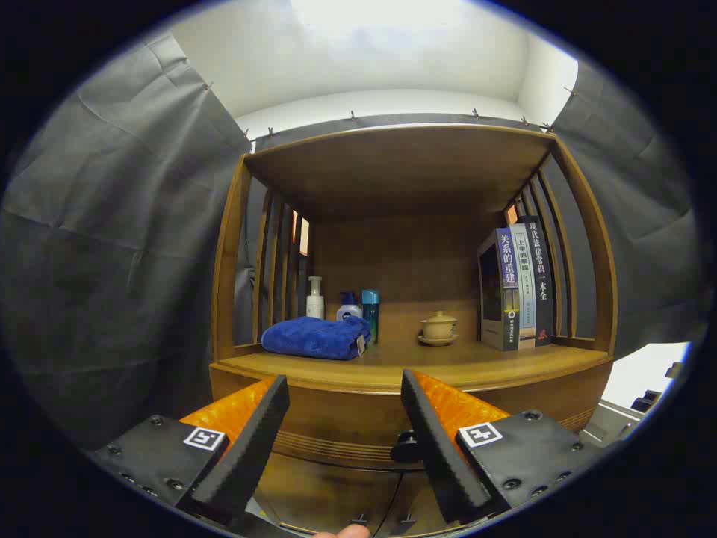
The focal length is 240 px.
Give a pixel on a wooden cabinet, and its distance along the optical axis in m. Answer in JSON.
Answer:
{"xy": [370, 412], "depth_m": 0.220}

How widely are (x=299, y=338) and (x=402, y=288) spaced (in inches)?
13.27

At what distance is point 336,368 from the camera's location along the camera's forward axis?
322mm

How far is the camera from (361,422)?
0.22 metres

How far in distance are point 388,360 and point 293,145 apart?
461mm

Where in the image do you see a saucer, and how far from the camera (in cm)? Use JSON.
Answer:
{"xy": [438, 342], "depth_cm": 47.1}

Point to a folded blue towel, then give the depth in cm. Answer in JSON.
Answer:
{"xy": [314, 338], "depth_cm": 37.9}

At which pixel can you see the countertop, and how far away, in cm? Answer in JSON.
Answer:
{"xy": [414, 363], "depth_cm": 33.6}

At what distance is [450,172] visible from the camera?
0.44 metres

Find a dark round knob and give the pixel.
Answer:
(405,448)

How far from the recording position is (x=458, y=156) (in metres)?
0.39

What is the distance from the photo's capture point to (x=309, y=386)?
24.2 centimetres

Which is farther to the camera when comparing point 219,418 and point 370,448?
point 370,448

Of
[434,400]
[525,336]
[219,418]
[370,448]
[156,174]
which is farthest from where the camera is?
[156,174]

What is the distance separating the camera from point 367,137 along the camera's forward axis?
0.35 meters

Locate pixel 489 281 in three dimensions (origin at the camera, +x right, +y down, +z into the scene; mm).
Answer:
(276, 28, 452)

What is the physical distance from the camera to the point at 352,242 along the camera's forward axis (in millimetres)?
704

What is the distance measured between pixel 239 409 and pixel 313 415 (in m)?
0.19

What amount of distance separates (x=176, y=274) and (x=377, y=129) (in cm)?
73.3

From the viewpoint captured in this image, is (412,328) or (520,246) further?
(412,328)

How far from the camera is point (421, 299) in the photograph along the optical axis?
0.61 meters

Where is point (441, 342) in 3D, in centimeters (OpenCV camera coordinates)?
(17.8, 17.9, 47.1)

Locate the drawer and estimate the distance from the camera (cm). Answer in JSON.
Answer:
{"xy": [347, 444], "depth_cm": 21.5}
